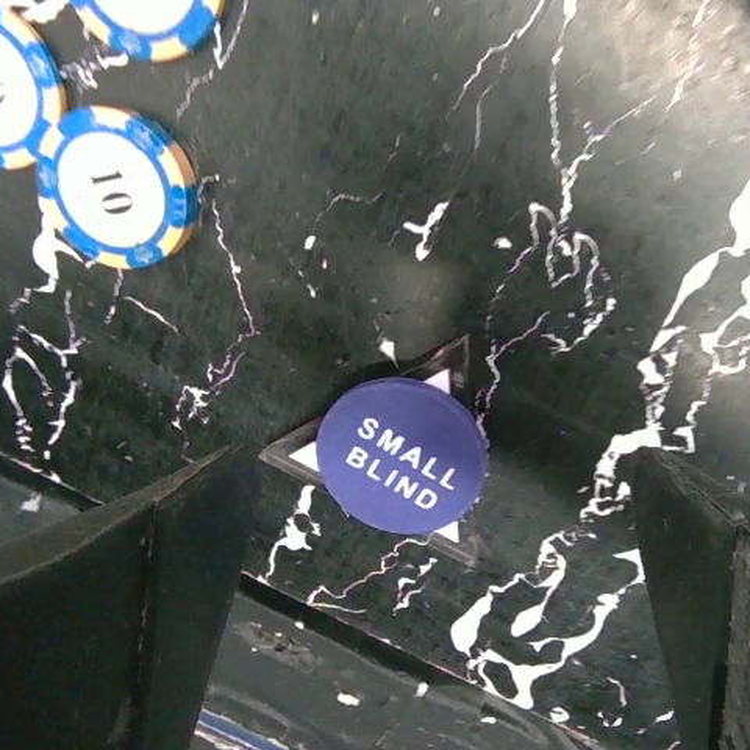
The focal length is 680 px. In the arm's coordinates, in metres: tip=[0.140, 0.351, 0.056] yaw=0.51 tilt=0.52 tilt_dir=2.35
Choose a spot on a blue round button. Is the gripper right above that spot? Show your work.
Blue round button: at (403, 449)
Where the gripper would land: (464, 400)
Gap right in the picture ~ -0.017 m
Gap up in the picture ~ -0.014 m
Picture right, in the arm's axes = (cos(yaw), sin(yaw)) = (cos(0.51), sin(0.51)) = (0.873, 0.488)
Picture up, in the arm's axes = (-sin(yaw), cos(yaw)) = (-0.488, 0.873)
Move = gap right * picture right + gap up * picture up = -0.017 * (0.873, 0.488) + (-0.014) * (-0.488, 0.873) = (-0.008, -0.021) m
New position = tip + move = (0.140, 0.351) + (-0.008, -0.021) = (0.132, 0.330) m
Distance to move = sqrt((-0.008)**2 + (-0.021)**2) = 0.022 m
Lined up (within 0.02 m)? 0.022 >= 0.02, so no
